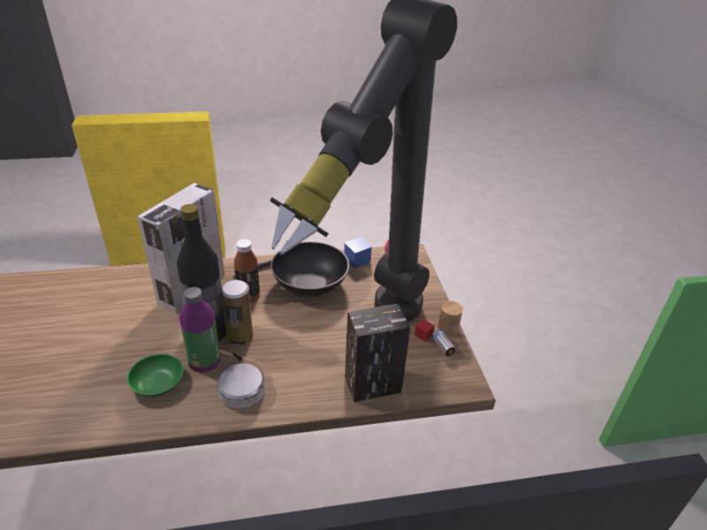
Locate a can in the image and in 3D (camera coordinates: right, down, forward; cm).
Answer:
(237, 312), at (-22.4, 9.1, 109.5)

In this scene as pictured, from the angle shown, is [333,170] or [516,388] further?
[516,388]

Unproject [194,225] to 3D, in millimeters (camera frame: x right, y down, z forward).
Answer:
(-282, -70, 1008)

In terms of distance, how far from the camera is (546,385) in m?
2.133

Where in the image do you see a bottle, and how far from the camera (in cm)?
(200, 266), 103.9 cm

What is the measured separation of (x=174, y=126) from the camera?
89.05 inches

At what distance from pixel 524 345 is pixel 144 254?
1716mm

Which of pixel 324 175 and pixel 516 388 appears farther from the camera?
pixel 516 388

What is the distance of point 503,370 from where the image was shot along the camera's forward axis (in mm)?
2185

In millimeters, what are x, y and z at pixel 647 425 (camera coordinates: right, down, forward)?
(975, 532, 1885)

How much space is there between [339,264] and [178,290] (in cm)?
36.7

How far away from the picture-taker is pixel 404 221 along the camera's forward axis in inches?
42.66

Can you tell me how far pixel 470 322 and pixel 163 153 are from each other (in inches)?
57.11

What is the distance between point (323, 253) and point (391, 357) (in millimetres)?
428

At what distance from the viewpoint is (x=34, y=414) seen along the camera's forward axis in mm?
1002

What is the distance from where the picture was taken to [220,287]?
110.4 centimetres

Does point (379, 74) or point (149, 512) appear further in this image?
point (149, 512)

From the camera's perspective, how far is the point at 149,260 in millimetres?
1164

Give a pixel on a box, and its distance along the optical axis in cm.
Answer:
[376,352], 98.2 cm

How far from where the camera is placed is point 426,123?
964 millimetres
